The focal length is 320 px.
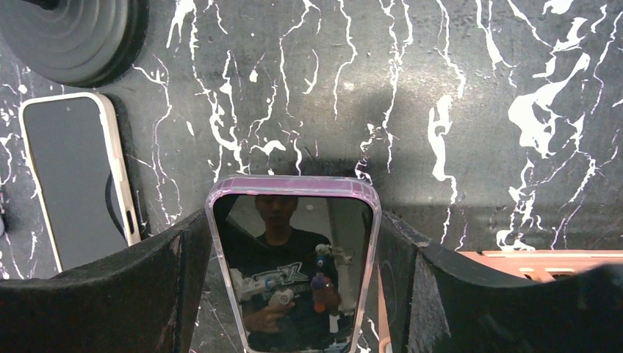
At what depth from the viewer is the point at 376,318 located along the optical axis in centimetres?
23.0

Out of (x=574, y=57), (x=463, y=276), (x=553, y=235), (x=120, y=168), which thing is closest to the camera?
(x=463, y=276)

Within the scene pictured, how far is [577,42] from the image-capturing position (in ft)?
0.572

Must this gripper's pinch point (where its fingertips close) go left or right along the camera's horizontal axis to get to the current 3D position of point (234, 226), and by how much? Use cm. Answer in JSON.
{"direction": "left", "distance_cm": 2.6}

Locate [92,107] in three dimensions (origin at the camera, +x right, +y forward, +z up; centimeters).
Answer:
(-15.7, 22.5, 5.2)

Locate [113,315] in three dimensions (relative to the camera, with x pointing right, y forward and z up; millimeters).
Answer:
(-44, 69, -30)

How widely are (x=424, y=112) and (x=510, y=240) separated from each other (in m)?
0.099

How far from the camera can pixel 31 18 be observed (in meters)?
0.215

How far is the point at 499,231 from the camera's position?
0.202 metres

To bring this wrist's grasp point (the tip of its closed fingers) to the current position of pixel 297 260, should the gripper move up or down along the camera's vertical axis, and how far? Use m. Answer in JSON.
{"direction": "down", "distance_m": 0.021}

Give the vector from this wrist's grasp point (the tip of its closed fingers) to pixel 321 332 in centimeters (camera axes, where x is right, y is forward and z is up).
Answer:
(1.3, 2.7, -6.7)

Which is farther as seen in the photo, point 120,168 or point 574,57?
point 120,168

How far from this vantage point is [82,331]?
0.199ft

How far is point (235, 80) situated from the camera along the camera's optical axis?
0.214 m

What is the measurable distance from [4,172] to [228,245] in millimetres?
253

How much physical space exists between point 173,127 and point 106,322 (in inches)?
7.28

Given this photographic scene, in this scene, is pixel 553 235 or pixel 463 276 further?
pixel 553 235

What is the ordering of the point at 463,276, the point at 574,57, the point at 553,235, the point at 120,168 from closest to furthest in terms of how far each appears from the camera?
the point at 463,276 < the point at 574,57 < the point at 553,235 < the point at 120,168

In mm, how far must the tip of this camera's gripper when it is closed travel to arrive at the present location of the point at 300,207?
16

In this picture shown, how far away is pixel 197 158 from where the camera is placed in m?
0.230

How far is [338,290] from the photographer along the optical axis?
16.0 cm

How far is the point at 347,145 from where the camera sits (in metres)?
0.209

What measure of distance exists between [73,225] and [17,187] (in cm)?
6.6

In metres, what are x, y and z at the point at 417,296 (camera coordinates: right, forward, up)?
(0.030, 0.089, -0.033)

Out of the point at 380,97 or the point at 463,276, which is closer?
the point at 463,276

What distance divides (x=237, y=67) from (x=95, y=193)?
0.146 m

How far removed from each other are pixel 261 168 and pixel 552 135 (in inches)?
7.14
